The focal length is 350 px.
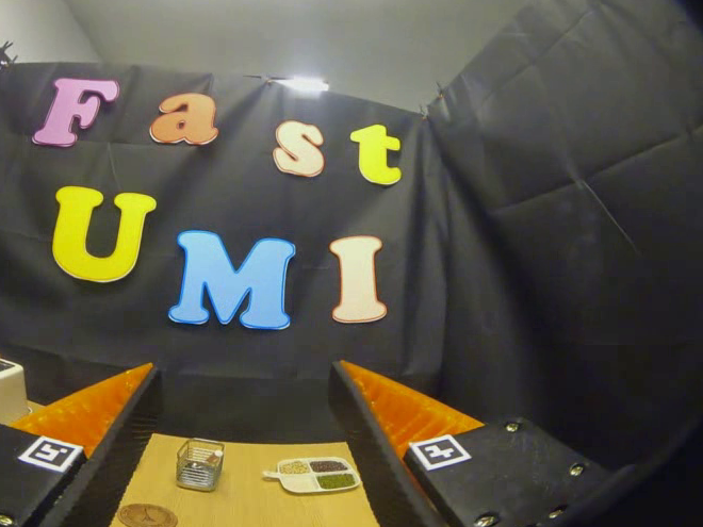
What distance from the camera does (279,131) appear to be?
1.050 meters

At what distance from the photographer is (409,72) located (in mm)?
2595

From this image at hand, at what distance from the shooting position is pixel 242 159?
981 millimetres

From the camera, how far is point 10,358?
61.7 centimetres

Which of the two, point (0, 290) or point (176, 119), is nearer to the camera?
point (0, 290)

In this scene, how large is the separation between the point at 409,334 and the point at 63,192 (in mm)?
1157

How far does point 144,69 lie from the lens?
0.953 metres

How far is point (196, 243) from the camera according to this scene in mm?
878

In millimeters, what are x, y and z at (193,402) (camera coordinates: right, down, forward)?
(-381, 433, 780)

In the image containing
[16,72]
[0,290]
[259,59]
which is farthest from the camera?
[259,59]

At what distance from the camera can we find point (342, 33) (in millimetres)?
2230

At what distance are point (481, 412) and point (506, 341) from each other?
20.4cm

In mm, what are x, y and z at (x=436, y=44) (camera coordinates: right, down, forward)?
(852, -1961, 2264)

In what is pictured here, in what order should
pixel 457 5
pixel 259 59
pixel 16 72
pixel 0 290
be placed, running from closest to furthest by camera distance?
pixel 0 290 → pixel 16 72 → pixel 457 5 → pixel 259 59

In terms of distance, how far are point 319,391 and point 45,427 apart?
2.882 feet

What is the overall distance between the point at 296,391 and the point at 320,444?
0.601ft

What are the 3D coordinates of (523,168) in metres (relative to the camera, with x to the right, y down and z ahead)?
(0.460, -0.253, 0.791)

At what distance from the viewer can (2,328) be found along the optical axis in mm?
626

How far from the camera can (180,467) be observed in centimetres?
45.7

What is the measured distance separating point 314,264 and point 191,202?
0.409 metres

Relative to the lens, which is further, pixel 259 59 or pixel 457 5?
pixel 259 59

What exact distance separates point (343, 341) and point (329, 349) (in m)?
0.046
